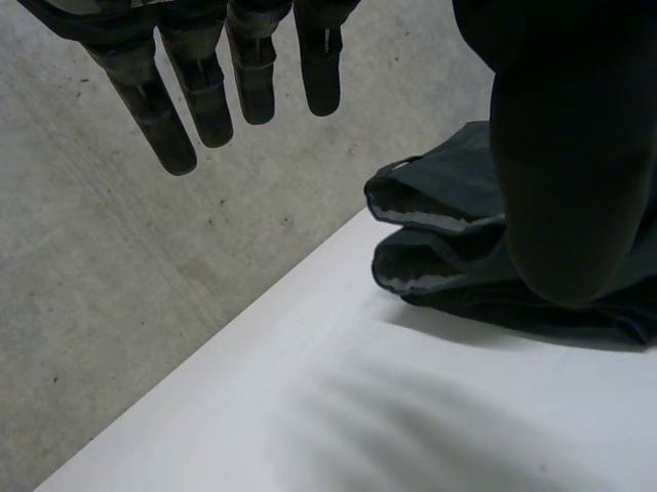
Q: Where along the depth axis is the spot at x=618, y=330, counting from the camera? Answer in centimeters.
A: 21.0 centimeters
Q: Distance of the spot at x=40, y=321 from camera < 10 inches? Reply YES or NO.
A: NO
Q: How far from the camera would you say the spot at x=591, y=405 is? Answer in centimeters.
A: 18.3 centimeters
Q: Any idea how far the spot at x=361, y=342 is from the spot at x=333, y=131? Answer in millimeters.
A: 539 millimeters
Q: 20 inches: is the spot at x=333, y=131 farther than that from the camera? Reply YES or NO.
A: YES
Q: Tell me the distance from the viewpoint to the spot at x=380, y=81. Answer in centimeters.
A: 85.2 centimeters
